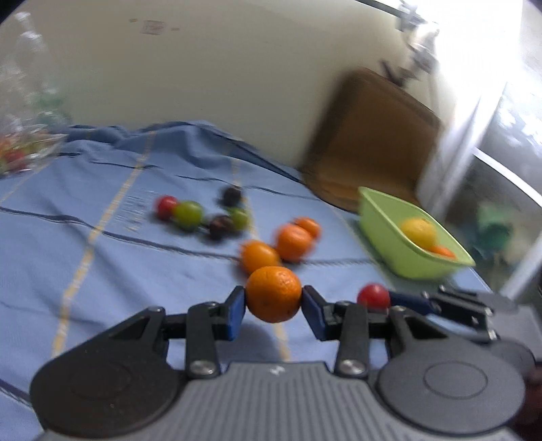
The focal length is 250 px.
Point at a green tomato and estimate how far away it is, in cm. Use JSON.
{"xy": [187, 213], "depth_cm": 22.9}
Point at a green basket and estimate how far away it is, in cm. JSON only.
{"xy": [399, 256], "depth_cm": 28.9}
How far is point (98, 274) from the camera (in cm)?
15.5
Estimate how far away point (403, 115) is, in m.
0.483
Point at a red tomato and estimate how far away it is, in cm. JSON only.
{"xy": [373, 296], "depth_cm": 18.1}
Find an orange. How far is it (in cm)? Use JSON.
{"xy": [273, 288], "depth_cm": 13.7}
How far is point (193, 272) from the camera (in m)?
0.201
